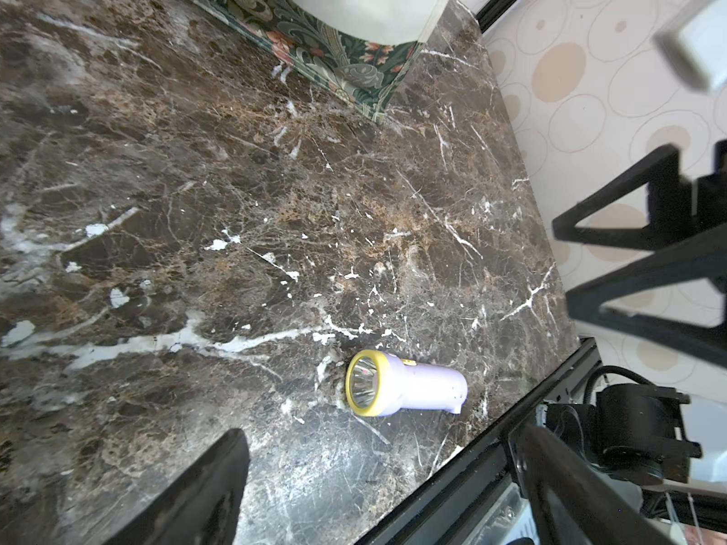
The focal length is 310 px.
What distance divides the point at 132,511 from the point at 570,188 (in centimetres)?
77.3

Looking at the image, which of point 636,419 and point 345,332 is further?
point 636,419

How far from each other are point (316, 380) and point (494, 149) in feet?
1.641

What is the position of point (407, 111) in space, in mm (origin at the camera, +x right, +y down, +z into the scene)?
(61, -203, 407)

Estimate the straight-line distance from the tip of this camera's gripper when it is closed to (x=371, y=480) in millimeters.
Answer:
183

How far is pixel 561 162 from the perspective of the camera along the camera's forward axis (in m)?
0.629

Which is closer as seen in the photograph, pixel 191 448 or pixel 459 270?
pixel 191 448

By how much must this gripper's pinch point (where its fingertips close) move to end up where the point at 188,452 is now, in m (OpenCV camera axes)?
(-0.107, 0.047, 0.088)

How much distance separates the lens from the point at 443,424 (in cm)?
30.4

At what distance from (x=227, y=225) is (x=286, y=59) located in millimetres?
176

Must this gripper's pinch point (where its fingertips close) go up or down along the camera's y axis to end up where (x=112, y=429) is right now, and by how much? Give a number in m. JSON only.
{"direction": "down", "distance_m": 0.026}

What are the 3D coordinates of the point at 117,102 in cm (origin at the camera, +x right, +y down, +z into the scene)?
(-15.9, -10.3, 20.8)

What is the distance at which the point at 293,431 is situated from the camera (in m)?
0.219

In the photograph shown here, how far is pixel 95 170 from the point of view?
0.192 meters

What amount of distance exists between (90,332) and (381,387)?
0.171 meters

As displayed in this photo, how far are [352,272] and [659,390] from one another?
34.4cm

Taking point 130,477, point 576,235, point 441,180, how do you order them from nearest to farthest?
point 130,477, point 576,235, point 441,180

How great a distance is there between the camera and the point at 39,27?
195 mm

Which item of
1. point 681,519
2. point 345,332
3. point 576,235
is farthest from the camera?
point 681,519

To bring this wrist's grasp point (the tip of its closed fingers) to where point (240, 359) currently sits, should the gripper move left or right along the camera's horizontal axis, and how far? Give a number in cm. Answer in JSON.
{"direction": "left", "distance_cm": 8.8}

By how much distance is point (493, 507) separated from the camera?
1.012 ft

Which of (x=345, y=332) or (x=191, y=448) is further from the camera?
(x=345, y=332)

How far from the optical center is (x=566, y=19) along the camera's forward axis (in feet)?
1.969

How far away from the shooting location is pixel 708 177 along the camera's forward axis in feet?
0.528

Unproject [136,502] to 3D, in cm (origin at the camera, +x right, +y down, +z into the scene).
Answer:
(-11.7, 11.2, 16.6)

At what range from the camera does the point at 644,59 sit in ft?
1.685

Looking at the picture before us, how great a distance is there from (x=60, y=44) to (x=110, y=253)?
127 millimetres
